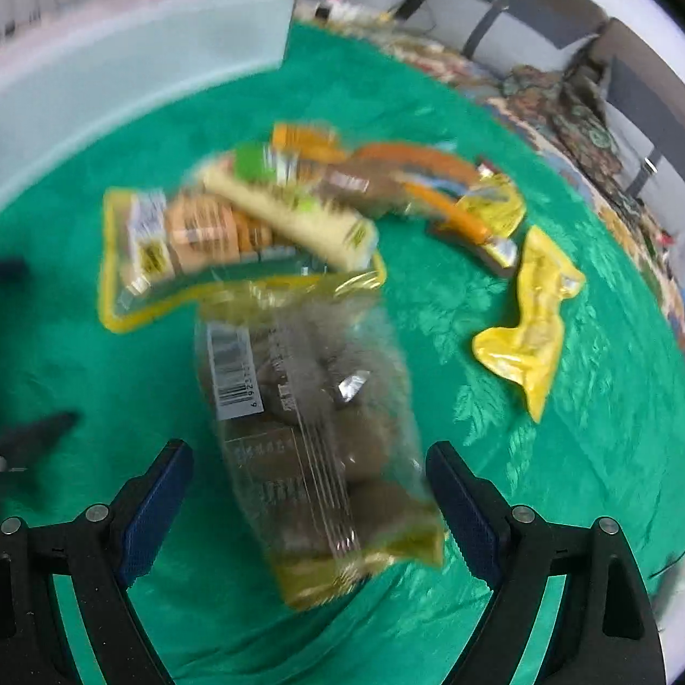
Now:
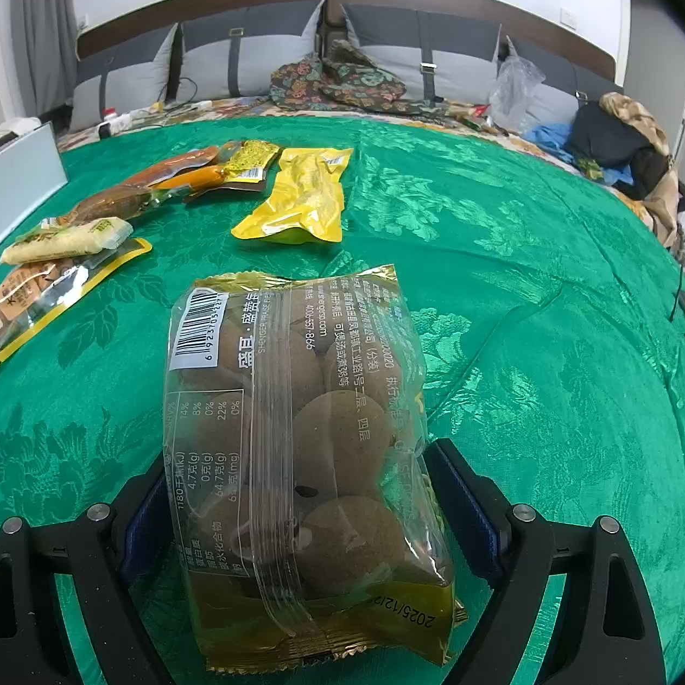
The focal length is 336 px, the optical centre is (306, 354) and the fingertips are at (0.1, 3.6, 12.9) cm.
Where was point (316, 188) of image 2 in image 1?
[548, 327]
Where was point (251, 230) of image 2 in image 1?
[485, 350]
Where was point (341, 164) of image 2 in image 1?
[570, 291]
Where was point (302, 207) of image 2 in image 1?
[533, 358]
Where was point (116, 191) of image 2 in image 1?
[381, 178]
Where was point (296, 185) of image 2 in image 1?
[532, 302]
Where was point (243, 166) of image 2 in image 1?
[497, 224]
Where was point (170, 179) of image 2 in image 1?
[427, 191]
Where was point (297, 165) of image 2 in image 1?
[541, 271]
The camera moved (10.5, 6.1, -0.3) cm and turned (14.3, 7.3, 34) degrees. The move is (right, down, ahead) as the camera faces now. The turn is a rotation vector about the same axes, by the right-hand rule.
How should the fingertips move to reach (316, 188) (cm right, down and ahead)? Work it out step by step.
Match in image 1: (548, 327)
Lens distortion: too large to triangulate
Depth ~ 20.6 cm
Right of the camera ~ 0.7 cm
Down from the camera ~ -11.1 cm
Offset = (right, down, depth) - fingertips = (0.7, -11.1, 20.6) - (0.1, 3.6, 12.9) = (0.6, -14.7, 7.7) cm
Would closing now pinch that exact spot? no
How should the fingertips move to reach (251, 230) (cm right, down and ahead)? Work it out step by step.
Match in image 1: (485, 350)
Lens distortion: too large to triangulate
Depth ~ 18.0 cm
Right of the camera ~ -3.1 cm
Down from the camera ~ -7.0 cm
Offset = (right, down, depth) - fingertips = (-3.1, -7.0, 18.0) - (0.1, 3.6, 12.9) = (-3.2, -10.6, 5.1) cm
Would closing now pinch that exact spot? no
